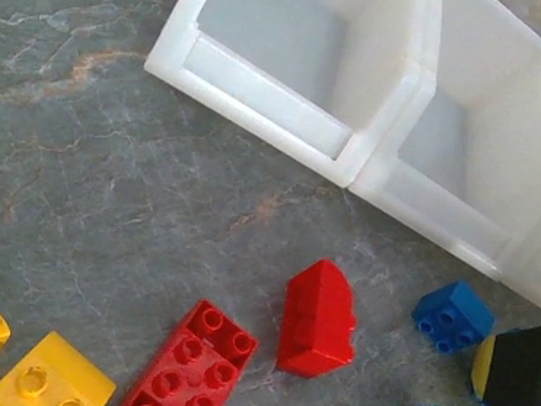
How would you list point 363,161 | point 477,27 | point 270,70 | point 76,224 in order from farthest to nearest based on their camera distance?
point 477,27
point 270,70
point 363,161
point 76,224

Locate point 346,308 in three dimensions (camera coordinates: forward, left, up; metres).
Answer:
(0.263, -0.035, -0.049)

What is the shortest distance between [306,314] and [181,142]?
0.110 meters

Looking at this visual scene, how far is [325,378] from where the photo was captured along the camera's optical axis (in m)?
0.278

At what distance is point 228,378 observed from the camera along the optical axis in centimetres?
22.9

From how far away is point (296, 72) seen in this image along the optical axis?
37.0cm

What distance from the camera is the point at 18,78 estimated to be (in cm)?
26.8

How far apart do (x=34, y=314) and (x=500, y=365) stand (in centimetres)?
22.1

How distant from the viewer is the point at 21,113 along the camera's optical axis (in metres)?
0.260

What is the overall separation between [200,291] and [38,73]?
0.125m

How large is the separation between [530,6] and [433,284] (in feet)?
1.524

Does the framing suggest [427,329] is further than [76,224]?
Yes

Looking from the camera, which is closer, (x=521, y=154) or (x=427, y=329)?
(x=427, y=329)

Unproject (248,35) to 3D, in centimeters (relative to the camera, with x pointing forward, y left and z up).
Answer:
(36.1, 1.3, 10.3)

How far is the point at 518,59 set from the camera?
1.361ft

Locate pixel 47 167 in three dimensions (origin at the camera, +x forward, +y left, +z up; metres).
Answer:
(0.255, 0.096, 0.015)

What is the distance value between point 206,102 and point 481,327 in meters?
0.188

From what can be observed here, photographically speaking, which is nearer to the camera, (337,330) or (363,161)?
(337,330)

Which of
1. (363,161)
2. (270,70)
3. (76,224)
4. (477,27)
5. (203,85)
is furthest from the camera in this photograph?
(477,27)

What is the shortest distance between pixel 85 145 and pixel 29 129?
2.4 centimetres

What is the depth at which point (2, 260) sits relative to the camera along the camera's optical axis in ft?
0.743

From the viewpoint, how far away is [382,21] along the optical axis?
1.183ft

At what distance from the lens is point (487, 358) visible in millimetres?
292
